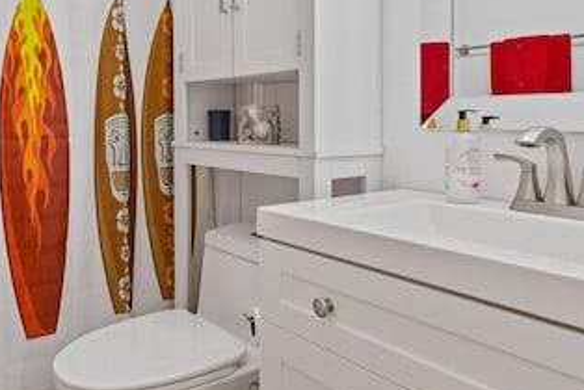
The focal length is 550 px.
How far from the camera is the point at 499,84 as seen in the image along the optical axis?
132 cm

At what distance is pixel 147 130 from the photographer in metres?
1.91

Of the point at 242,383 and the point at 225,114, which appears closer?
the point at 242,383

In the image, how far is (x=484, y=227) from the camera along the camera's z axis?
3.96 feet

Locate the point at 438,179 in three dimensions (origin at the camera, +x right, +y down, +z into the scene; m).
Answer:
(0.35, -0.05, 1.46)

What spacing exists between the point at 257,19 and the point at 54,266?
102 cm

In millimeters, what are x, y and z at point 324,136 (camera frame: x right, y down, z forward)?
(75, -150, 1403)

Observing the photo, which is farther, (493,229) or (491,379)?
(493,229)

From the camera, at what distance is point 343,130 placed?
145 cm

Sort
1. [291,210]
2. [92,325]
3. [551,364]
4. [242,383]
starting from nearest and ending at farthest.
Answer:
[551,364] → [291,210] → [242,383] → [92,325]

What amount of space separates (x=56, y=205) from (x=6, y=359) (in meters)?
0.49

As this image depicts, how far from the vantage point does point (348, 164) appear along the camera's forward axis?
148 cm

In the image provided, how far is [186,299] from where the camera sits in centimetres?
199

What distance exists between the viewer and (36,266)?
1695 mm

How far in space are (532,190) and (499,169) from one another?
139 mm

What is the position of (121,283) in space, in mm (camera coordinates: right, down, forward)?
(-606, 310, 1931)

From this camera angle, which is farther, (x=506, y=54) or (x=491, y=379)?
(x=506, y=54)

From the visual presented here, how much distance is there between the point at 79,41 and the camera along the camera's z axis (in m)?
1.71

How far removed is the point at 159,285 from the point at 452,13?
133 centimetres

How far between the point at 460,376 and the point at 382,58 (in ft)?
3.00

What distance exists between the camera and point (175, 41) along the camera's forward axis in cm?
187

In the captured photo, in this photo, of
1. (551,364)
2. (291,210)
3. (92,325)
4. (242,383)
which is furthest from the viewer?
(92,325)

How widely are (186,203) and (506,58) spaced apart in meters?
1.12
